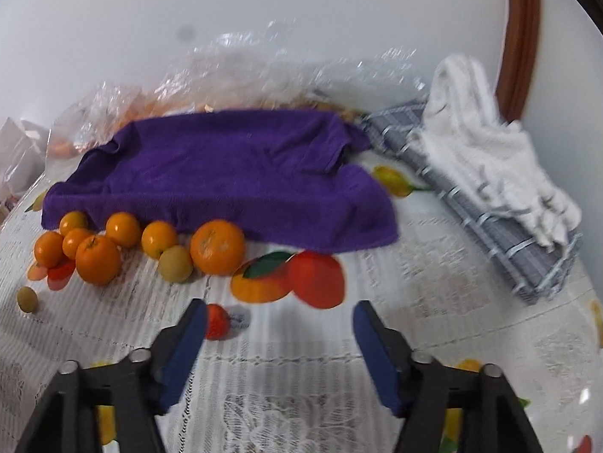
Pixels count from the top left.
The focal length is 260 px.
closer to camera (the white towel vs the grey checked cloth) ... The grey checked cloth
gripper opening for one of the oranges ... 4 cm
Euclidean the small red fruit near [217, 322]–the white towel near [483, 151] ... 30 cm
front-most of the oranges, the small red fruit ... The small red fruit
